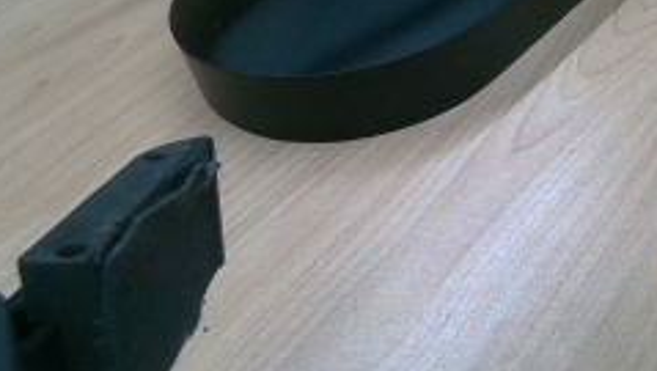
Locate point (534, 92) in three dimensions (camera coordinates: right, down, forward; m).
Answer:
(0.075, -0.034, 0.210)

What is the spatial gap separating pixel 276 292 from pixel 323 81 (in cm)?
7.1

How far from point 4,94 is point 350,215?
20.5 cm

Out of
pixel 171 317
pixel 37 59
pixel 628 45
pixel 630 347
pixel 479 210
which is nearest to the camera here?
pixel 171 317

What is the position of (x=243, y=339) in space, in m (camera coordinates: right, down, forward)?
(-0.023, 0.042, 0.173)

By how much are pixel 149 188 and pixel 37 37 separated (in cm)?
30.5

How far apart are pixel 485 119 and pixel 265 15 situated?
0.135m

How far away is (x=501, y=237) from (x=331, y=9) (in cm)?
15.8

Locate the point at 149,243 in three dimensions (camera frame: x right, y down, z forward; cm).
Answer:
(-2.2, 0.7, 7.8)

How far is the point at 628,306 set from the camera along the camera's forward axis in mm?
148

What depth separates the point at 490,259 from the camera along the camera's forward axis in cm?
16.8

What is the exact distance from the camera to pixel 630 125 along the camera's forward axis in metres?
0.188

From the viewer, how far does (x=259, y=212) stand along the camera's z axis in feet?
0.673

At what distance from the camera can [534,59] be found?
0.222 m

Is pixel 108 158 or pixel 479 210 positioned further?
pixel 108 158

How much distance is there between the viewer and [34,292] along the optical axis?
70mm

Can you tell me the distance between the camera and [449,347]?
6.08 inches

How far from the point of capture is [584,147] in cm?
18.7

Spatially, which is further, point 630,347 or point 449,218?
point 449,218

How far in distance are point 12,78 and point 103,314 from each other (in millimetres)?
287

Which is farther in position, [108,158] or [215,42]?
[215,42]

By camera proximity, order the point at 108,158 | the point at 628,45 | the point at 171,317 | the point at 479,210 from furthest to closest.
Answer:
the point at 108,158, the point at 628,45, the point at 479,210, the point at 171,317

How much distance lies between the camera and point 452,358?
15.2cm
